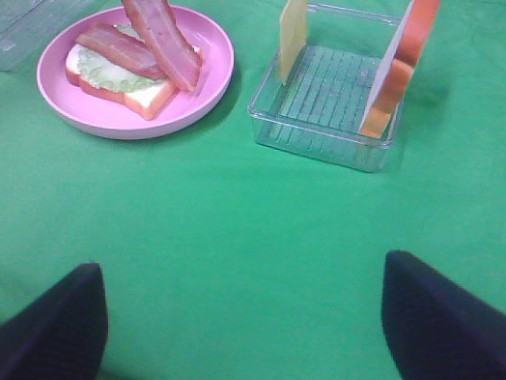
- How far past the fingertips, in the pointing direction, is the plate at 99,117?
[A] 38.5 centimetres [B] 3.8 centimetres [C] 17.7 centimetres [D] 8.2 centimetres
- [A]
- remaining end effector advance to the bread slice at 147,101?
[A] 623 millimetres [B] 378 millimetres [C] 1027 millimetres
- [B]
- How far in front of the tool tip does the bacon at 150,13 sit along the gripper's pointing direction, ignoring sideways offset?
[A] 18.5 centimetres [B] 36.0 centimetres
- [B]
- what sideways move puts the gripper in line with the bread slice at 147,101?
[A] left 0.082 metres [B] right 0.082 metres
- [A]
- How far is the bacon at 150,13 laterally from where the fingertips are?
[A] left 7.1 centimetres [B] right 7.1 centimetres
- [A]
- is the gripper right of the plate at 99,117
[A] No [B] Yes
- [B]
